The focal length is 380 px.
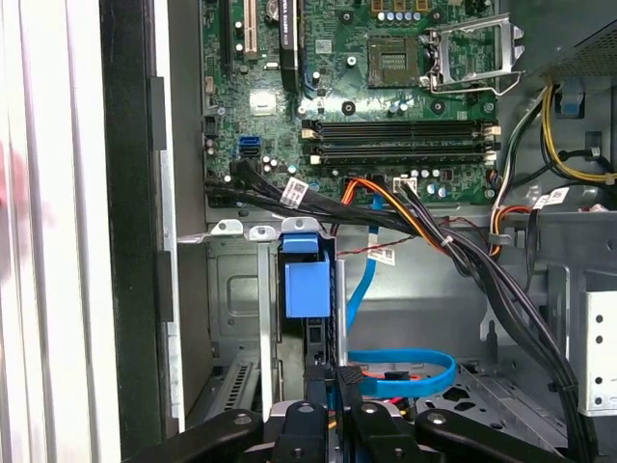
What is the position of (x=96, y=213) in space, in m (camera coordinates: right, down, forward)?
(-0.186, -0.020, 0.337)

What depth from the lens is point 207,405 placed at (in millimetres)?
262

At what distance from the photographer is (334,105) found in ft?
1.047

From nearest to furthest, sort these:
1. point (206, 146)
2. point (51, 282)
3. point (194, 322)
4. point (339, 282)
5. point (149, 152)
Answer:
point (149, 152), point (339, 282), point (194, 322), point (206, 146), point (51, 282)

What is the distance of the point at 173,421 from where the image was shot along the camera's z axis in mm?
174

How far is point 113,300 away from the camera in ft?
0.540

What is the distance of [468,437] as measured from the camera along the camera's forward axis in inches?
3.85

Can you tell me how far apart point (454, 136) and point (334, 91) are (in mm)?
106

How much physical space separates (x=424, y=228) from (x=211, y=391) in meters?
0.199

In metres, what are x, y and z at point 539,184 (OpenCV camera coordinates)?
(0.204, -0.045, 0.331)

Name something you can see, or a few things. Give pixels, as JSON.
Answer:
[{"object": "blue data cable", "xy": [415, 388]}]

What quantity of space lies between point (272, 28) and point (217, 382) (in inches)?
11.73

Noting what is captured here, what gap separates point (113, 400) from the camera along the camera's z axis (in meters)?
0.344

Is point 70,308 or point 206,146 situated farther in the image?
point 70,308

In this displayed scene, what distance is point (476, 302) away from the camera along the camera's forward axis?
1.131 ft

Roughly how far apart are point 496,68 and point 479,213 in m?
0.120

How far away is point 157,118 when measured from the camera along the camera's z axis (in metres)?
0.167

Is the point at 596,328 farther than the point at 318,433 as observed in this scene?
Yes
